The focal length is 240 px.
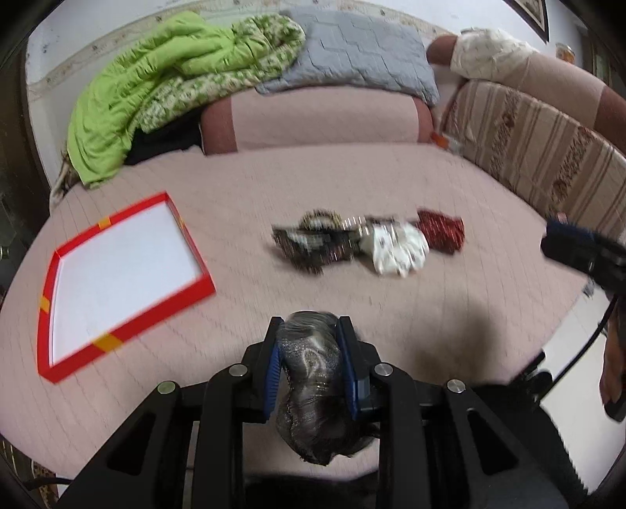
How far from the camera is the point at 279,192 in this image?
41.6 centimetres

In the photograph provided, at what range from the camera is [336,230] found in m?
0.278

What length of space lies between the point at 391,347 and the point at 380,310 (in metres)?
0.044

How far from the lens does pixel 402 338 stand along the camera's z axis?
0.705 ft

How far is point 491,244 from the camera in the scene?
1.106 feet

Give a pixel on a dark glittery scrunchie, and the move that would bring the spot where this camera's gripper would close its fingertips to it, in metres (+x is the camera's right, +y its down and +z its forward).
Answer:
(317,376), offset (0.003, 0.011, -0.041)

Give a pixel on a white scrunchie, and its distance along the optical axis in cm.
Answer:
(397, 246), 27.3 cm

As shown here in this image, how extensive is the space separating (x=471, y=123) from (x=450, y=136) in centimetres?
10.8

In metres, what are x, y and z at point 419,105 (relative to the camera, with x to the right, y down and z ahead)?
(0.395, -0.574, 0.682)

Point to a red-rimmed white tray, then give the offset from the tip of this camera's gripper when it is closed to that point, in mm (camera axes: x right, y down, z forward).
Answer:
(117, 270), offset (-267, -24, 122)

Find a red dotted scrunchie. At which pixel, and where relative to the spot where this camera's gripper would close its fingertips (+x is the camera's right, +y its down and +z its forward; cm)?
[442, 231], offset (18.5, -7.9, 17.1)

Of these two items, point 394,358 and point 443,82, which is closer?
point 394,358

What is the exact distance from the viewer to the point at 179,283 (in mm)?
250

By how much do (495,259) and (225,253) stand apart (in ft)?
1.355

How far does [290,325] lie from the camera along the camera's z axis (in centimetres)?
11.1

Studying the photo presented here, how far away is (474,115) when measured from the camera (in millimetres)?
573

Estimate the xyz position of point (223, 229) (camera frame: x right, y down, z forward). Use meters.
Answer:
(-0.128, -0.048, 0.335)

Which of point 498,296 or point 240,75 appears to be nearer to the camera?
point 498,296

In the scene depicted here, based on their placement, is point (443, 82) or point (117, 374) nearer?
point (117, 374)

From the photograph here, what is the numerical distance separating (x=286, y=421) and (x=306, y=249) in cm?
19.7

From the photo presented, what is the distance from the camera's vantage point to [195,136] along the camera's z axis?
0.597m
